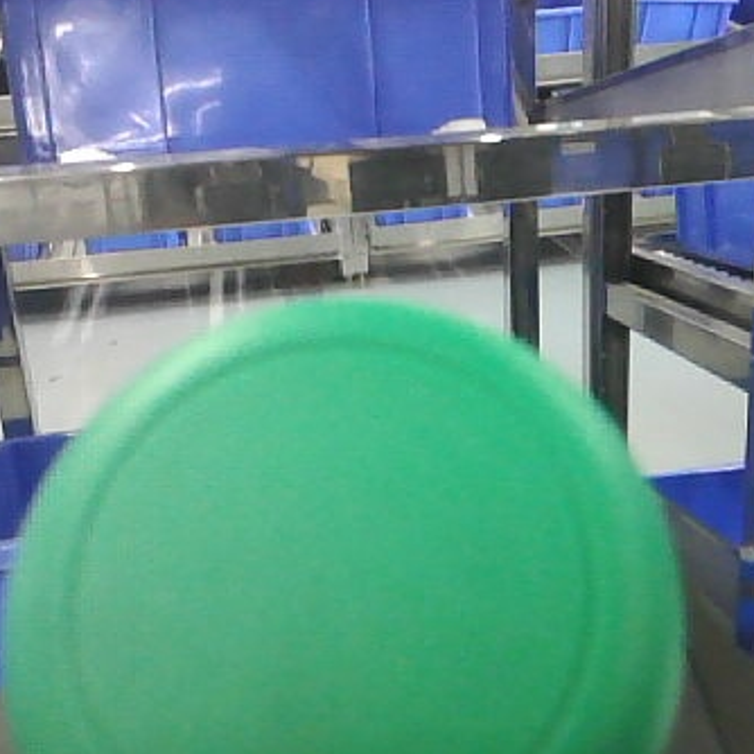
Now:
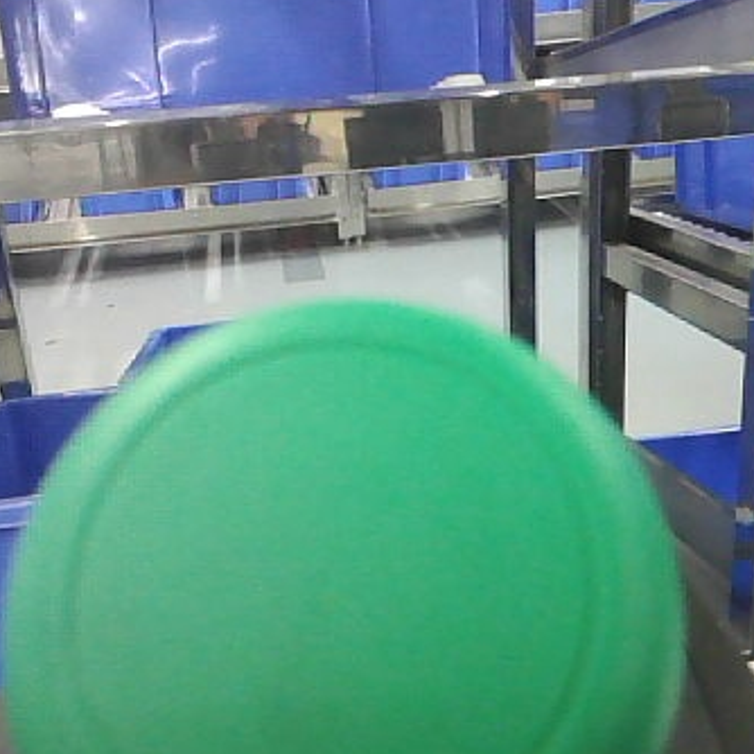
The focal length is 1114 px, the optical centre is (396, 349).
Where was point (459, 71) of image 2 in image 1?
[461, 115]
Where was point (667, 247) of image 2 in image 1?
[668, 286]
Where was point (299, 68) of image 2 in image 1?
[303, 111]
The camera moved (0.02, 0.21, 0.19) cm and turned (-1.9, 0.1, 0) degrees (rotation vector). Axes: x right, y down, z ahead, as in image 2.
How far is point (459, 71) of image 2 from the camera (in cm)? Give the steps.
In image 1: (461, 115)
Lens distortion: small
Without the rotation = (461, 115) rotated by (1.9, -0.1, 0) degrees = (460, 76)
Disparity in y = 76 - 71 = 5 px, too small to triangulate
Estimated depth: about 101.3 cm
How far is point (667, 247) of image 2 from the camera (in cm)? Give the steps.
In image 1: (668, 286)
Lens distortion: small
Without the rotation = (668, 286) rotated by (1.9, -0.1, 0) degrees = (667, 249)
Disparity in y = 249 - 247 = 2 px, too small to triangulate
Estimated depth: about 127.7 cm
